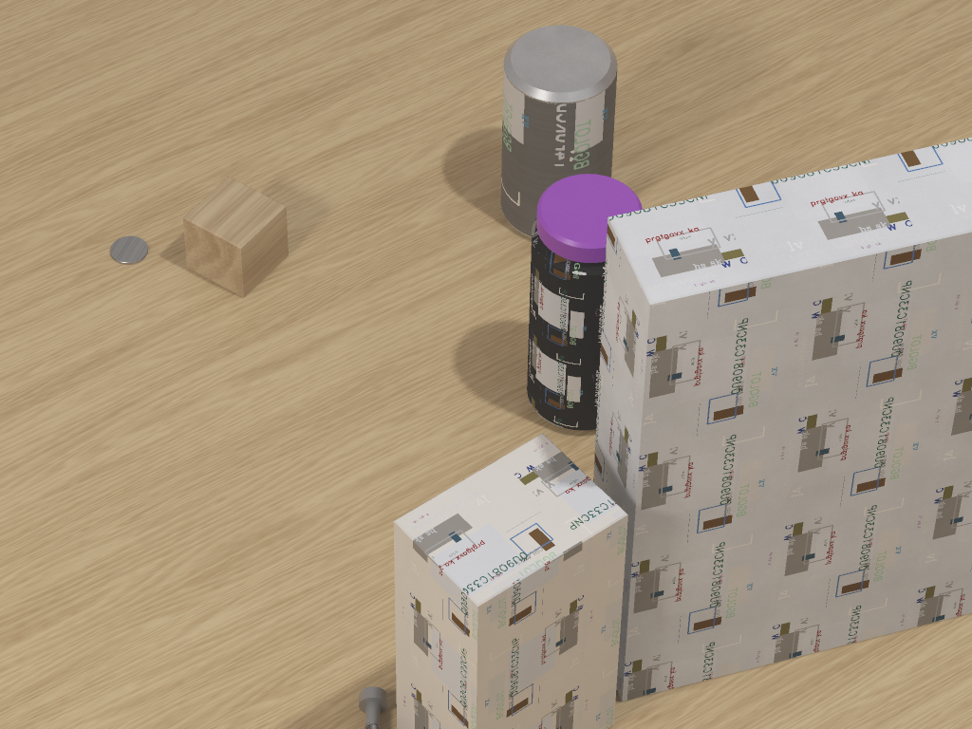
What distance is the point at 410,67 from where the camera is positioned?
2.05m

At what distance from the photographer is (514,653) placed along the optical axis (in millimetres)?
1594

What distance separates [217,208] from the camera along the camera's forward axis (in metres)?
1.91

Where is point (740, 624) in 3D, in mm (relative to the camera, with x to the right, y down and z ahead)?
(134, 136, 1704)

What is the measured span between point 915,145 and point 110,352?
516 millimetres

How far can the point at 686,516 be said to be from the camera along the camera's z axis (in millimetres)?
1621

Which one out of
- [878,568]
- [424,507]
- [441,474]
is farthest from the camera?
[441,474]

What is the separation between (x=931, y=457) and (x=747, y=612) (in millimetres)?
131

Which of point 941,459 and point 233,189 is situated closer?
point 941,459

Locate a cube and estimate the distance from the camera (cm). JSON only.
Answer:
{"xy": [235, 236], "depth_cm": 189.1}

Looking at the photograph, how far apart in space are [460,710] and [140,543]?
257 mm

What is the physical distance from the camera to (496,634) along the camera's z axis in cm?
157.2

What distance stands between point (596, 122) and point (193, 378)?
0.907 feet

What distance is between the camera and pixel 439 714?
1.65 m

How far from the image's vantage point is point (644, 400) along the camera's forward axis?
1.54 metres

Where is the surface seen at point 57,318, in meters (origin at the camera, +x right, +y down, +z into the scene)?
(-0.251, -0.027, 1.905)

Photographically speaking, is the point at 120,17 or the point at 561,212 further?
the point at 120,17

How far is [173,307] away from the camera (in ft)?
6.27

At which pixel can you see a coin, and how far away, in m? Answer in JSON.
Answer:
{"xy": [129, 250], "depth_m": 1.940}
